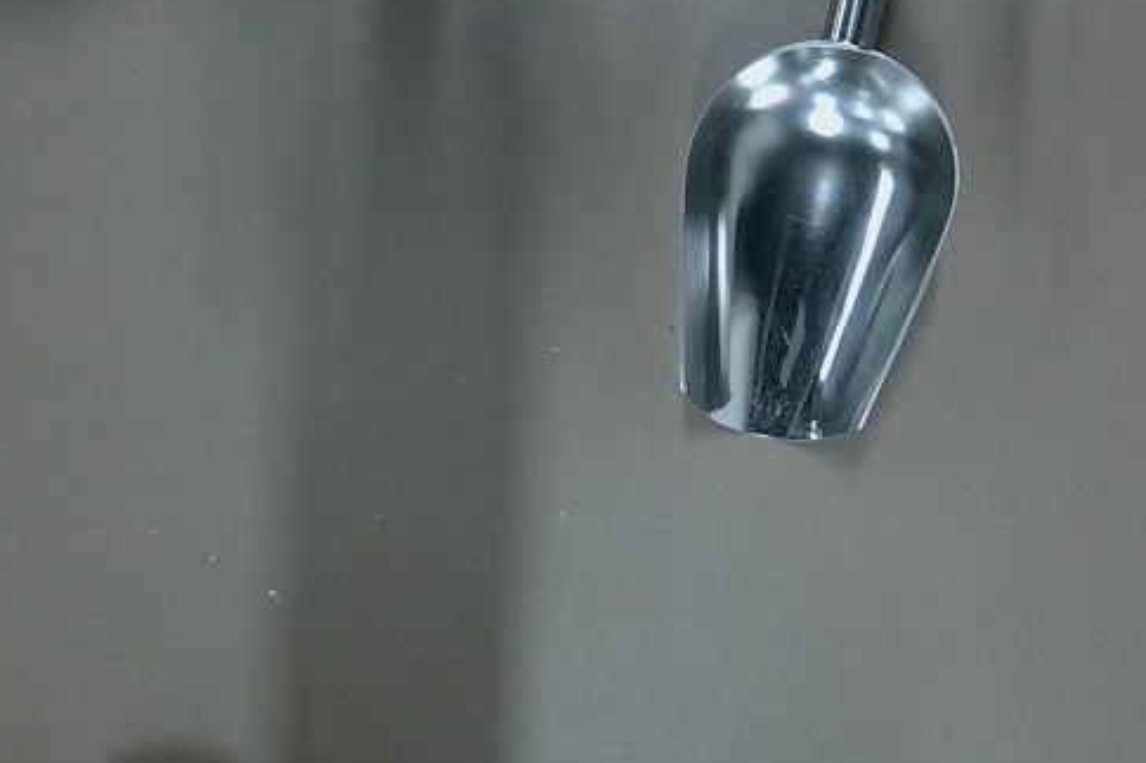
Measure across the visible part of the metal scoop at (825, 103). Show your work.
True span ~ 8.1 cm
Edges: (713, 99), (939, 109)
Span in the image = sqrt((939 - 713)**2 + (109 - 99)**2) = 226 px
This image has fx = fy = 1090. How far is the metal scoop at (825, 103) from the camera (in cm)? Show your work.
Depth = focal length * true span / span in the image = 1090 * 8.1 / 226 = 39.1 cm
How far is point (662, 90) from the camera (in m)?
0.429
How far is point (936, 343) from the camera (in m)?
0.431
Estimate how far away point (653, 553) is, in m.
0.426
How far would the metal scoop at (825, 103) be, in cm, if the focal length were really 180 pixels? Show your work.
Depth = focal length * true span / span in the image = 180 * 8.1 / 226 = 6.5 cm
